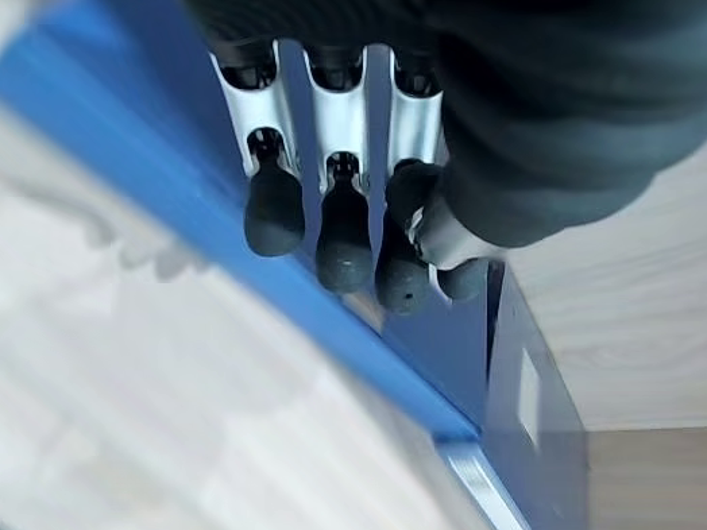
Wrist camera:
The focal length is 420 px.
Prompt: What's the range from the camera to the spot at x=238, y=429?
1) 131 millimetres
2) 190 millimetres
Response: 2)

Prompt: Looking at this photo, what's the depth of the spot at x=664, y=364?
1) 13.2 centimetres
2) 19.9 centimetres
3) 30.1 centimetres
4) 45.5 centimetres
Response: 4)

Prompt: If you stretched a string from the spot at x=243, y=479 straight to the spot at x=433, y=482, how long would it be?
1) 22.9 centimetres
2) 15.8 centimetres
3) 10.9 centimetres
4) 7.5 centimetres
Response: 2)

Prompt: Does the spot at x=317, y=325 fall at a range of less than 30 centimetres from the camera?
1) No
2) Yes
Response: 2)

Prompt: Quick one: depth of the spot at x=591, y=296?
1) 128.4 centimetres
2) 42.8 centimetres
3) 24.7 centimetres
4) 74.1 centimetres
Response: 2)

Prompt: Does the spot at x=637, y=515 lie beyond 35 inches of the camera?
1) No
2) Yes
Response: 1)

